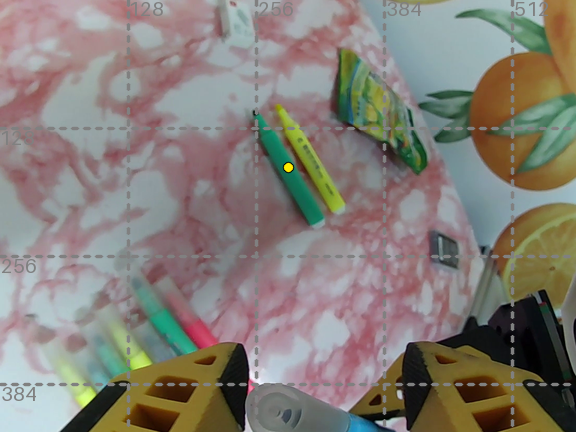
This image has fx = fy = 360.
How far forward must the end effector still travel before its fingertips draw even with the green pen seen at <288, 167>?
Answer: The gripper's remaining advance to be level with the green pen seen at <288, 167> is 22.9 cm.
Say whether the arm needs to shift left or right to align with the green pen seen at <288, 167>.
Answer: The lateral correction needed for the green pen seen at <288, 167> is to the left.
